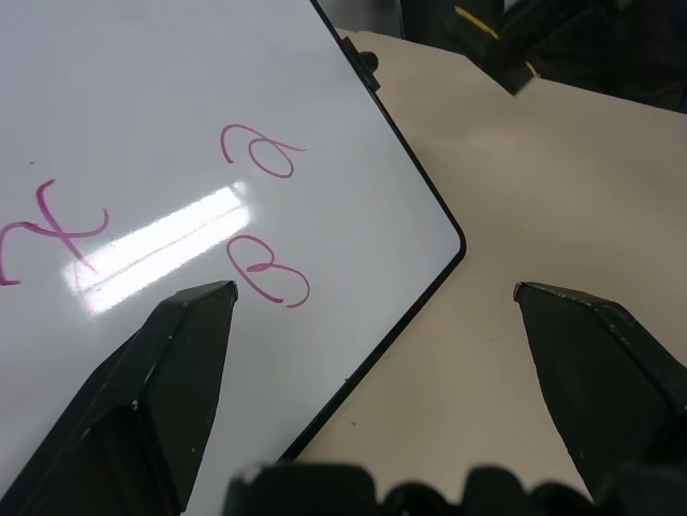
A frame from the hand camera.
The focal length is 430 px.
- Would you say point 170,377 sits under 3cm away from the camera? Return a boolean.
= False
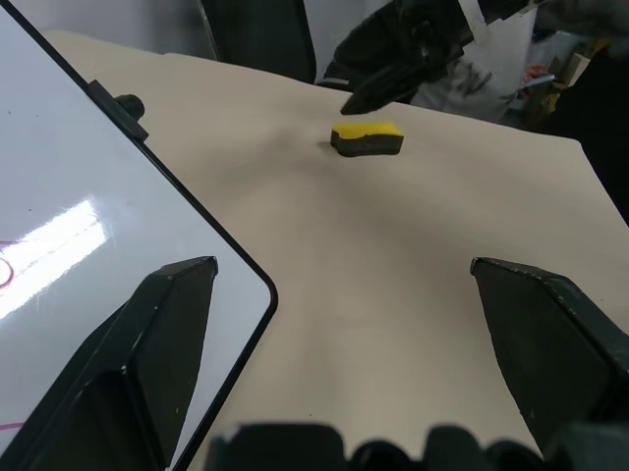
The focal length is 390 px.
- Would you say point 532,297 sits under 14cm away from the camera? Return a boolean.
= True
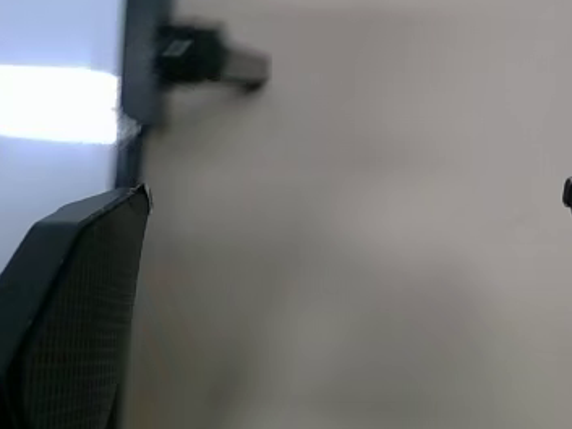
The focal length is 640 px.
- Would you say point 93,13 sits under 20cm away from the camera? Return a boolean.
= True
